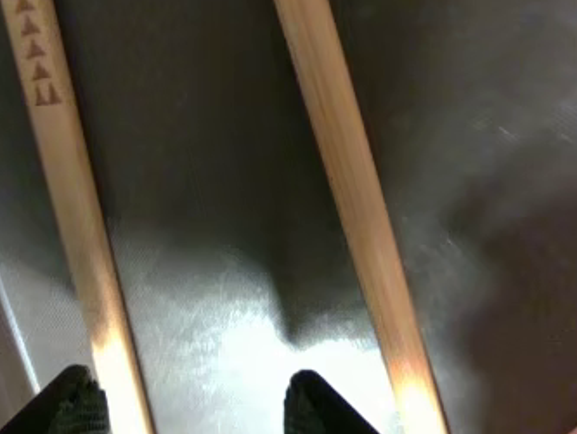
How far does the brown tray near column 205, row 91 lie from the point of view of this shot? Reply in plain English. The estimated depth of the brown tray near column 205, row 91 from the camera is 9.0 cm.
what is distance of point column 4, row 299 to the camera
Reply in plain English. The distance from the camera to point column 4, row 299 comes out to 10.2 cm.
What's the distance to point column 557, row 301 from the camera position? Reply in plain English. From the lens, point column 557, row 301 is about 10.5 cm away.
the depth at point column 368, row 99? Reply in plain English. The distance between the lens and point column 368, row 99 is 9.1 cm.
Would you say point column 32, row 408 or point column 200, row 254 is farther from the camera? Reply in plain English. Of point column 32, row 408 and point column 200, row 254, the camera is farther from point column 200, row 254.
please estimate depth for point column 231, row 424
Reply in plain English. From the viewpoint of this photo, point column 231, row 424 is 11.4 cm away.
does the camera sit more than 5 cm from point column 473, row 179
Reply YES or NO. YES
How far is point column 200, row 254 located from the brown tray near column 205, row 91? Reply in plain English. Going straight from point column 200, row 254 to the brown tray near column 205, row 91 covers 2.9 cm.
